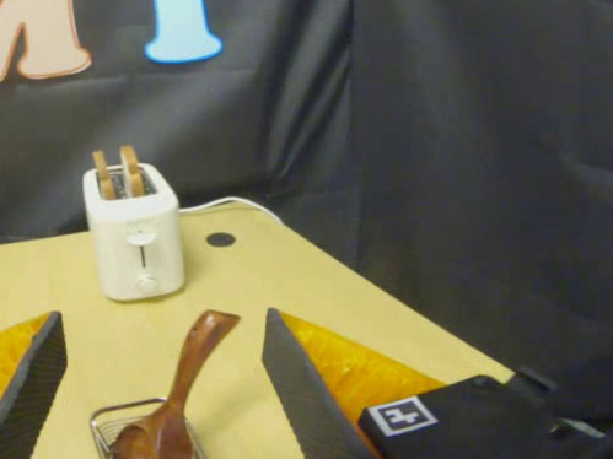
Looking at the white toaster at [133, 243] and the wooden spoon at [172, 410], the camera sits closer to the wooden spoon.
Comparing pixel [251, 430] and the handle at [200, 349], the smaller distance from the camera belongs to the handle at [200, 349].
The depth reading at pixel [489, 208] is 0.822 m.
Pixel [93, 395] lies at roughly 0.370 m from the camera.
